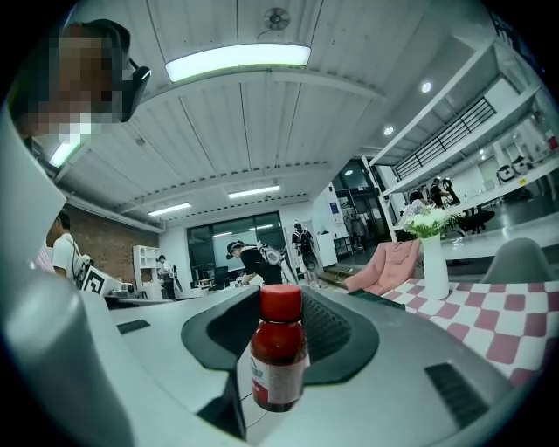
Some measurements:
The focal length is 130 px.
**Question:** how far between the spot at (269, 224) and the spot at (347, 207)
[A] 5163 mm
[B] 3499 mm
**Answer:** B

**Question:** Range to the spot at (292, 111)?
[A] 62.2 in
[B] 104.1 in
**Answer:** A

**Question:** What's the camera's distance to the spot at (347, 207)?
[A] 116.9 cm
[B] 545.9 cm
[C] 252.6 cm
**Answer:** B

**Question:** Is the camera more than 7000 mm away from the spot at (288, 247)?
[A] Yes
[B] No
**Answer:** B

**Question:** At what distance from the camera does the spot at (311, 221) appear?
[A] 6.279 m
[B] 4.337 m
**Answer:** B

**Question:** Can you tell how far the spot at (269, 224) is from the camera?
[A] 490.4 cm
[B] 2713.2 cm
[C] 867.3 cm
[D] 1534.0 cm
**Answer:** A

